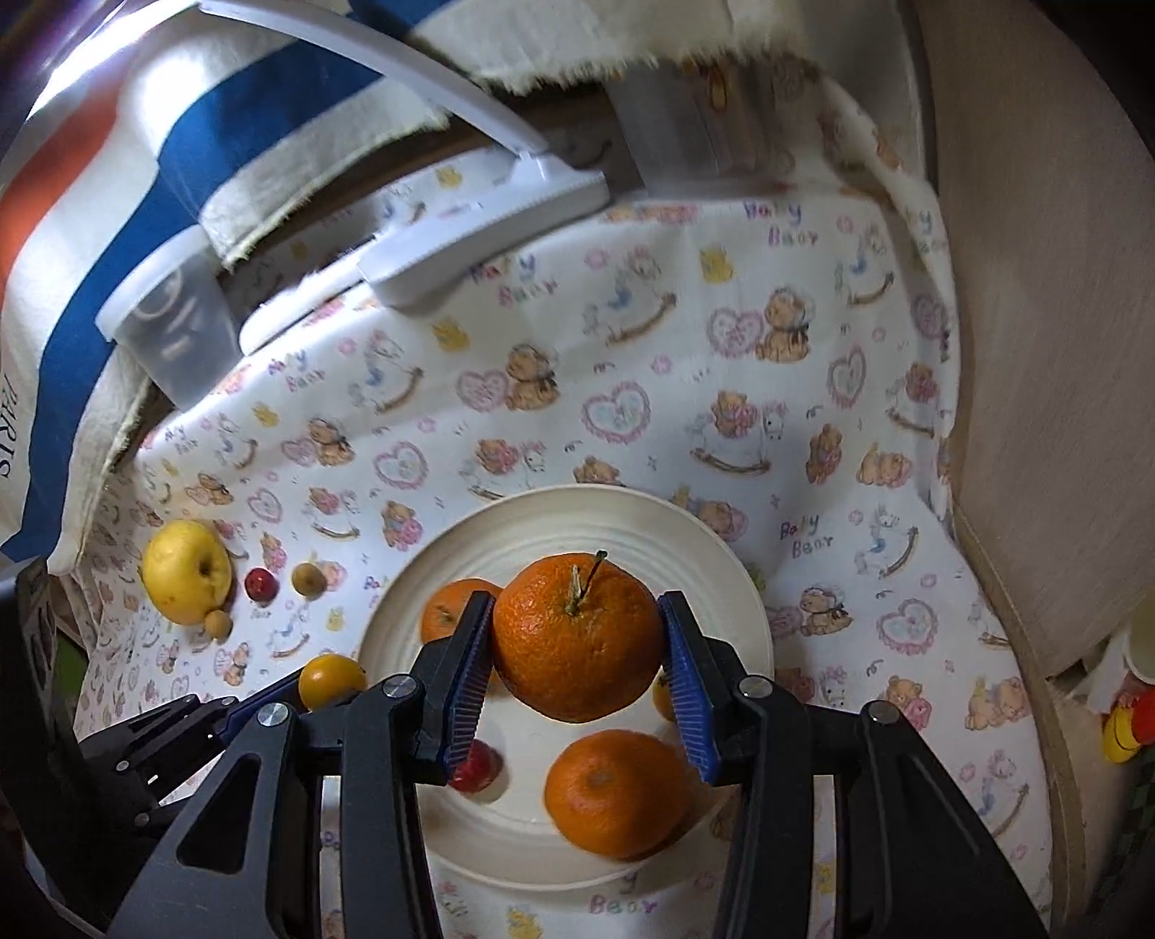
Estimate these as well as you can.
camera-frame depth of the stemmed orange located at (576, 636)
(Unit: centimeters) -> 9.6 centimeters, roughly.
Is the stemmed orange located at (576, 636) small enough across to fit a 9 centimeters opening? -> yes
